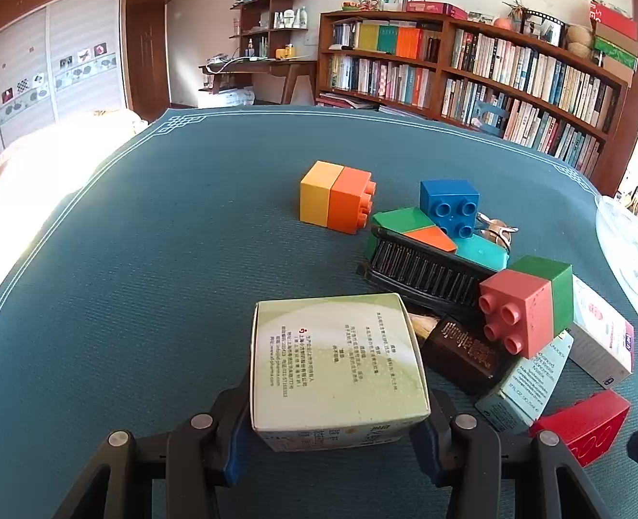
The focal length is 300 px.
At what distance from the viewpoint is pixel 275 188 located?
250 mm

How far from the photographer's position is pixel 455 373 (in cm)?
11.6

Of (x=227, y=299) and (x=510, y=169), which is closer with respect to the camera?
(x=227, y=299)

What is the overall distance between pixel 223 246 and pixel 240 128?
251mm

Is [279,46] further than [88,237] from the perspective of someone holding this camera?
Yes

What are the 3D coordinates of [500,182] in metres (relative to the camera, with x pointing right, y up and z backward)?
(0.211, 0.096, -0.294)

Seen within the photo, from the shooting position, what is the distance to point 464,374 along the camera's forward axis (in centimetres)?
11.2

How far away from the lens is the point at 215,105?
2220mm

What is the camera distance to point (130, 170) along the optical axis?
0.295 metres

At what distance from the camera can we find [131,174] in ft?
0.939

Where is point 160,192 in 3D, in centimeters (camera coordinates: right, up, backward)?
(-15.2, 6.7, -25.0)

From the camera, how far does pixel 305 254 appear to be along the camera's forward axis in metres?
0.190

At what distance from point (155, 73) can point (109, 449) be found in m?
5.131

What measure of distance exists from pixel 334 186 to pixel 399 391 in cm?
14.2

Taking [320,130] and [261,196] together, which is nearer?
[261,196]

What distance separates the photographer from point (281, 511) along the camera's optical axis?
8.5 cm

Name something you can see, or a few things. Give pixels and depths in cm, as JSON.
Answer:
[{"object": "black comb", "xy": [427, 267], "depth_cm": 13.2}, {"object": "dark brown box", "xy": [465, 352], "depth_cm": 11.1}]

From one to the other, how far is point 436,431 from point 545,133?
134.4cm
